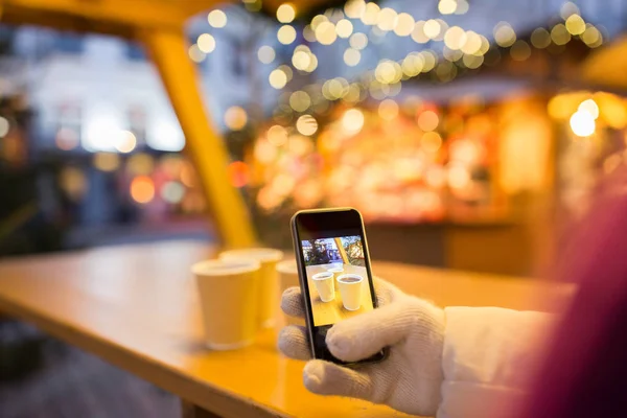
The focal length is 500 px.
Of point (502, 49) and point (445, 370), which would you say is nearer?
point (445, 370)

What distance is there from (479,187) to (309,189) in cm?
177

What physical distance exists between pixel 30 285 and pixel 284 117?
3.56 meters

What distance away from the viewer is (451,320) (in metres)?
0.48

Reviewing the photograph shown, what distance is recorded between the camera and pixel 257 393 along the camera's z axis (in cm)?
57

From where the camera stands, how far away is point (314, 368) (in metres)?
0.45

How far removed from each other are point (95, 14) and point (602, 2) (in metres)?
3.68

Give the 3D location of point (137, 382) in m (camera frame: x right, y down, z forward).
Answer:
(-0.92, 0.91, 2.64)

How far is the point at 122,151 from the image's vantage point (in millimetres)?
8617

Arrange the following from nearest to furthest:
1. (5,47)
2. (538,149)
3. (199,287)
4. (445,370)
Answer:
(445,370)
(199,287)
(5,47)
(538,149)

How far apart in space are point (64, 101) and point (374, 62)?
582 cm

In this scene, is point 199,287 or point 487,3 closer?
point 199,287

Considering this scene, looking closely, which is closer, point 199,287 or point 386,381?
point 386,381

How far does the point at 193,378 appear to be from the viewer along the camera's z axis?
627 millimetres

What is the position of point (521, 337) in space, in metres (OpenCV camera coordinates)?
(0.18, 0.11, 0.43)

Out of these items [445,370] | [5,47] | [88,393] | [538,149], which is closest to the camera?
[445,370]

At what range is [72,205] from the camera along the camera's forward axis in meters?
7.29

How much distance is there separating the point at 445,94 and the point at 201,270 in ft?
14.4

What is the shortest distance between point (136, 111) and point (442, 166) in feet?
20.6

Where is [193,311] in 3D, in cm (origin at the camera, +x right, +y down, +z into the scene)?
(-22, 19, 95)

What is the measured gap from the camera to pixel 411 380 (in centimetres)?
48

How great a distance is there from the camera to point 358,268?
539 mm

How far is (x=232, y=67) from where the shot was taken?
8.95 meters
